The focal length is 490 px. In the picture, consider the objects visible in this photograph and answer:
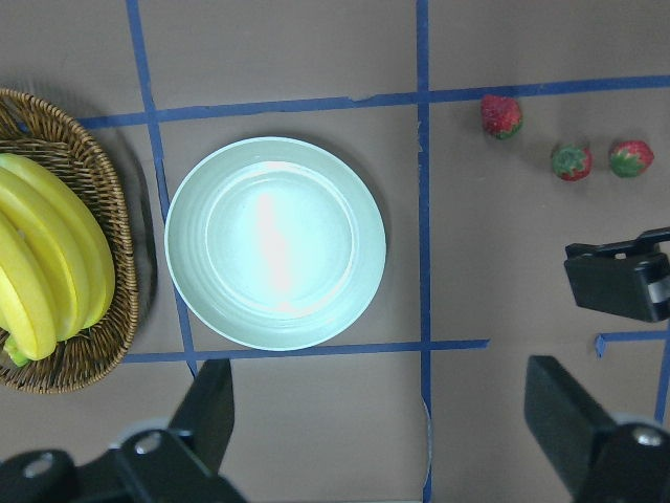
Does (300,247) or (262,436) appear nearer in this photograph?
(300,247)

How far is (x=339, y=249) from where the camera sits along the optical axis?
1.485ft

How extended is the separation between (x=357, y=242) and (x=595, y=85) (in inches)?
9.56

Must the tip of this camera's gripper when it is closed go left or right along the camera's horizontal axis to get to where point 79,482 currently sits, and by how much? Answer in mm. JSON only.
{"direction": "left", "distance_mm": 63}

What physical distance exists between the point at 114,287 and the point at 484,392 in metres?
0.38

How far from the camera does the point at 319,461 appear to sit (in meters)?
0.53

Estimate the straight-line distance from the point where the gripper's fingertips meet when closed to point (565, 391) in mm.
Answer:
58

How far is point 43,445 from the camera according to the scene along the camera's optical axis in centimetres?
53.9

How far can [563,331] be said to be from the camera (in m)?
0.48

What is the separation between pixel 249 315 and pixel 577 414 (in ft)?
1.27

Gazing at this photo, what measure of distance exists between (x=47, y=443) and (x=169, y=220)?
1.034 ft

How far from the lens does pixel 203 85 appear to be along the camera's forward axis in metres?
0.42

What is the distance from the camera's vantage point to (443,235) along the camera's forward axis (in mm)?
455

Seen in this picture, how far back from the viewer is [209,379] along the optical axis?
0.419ft

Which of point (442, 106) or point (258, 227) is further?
point (258, 227)

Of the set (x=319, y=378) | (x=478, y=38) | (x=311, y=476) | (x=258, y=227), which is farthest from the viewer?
(x=311, y=476)

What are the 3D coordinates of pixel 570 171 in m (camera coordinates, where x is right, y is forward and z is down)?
(0.190, 0.408, -0.066)

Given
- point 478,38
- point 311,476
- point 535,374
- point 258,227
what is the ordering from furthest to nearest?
point 311,476 → point 258,227 → point 478,38 → point 535,374

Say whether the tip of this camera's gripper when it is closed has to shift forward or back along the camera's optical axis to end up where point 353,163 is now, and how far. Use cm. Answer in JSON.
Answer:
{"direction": "forward", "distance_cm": 27.9}

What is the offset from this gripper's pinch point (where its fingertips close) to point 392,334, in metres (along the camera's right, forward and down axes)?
(0.037, 0.327, 0.046)

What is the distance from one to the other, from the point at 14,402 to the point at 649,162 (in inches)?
26.13

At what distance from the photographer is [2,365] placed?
1.573 feet

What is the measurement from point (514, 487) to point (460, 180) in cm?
34.6

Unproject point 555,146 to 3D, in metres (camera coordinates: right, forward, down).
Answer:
(0.187, 0.430, -0.091)

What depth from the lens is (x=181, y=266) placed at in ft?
1.48

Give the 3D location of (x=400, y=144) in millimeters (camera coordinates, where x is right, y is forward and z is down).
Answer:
(51, 433, -93)
